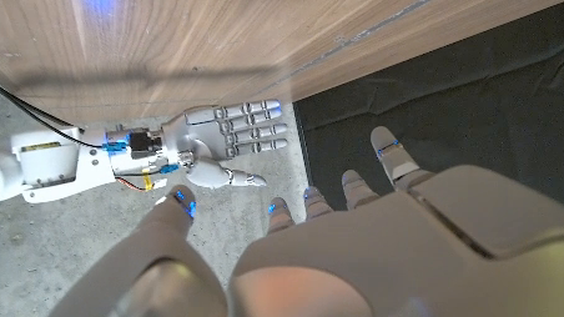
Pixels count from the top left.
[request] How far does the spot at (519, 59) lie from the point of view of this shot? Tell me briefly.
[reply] The camera is separated from the spot at (519, 59) by 471 mm.
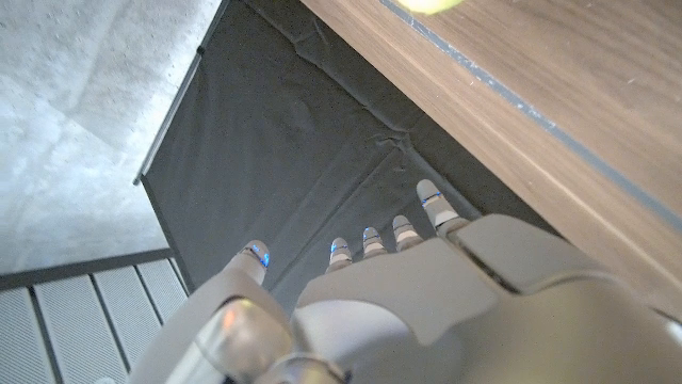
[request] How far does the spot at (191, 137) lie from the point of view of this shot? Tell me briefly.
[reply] The camera is separated from the spot at (191, 137) by 863 mm.
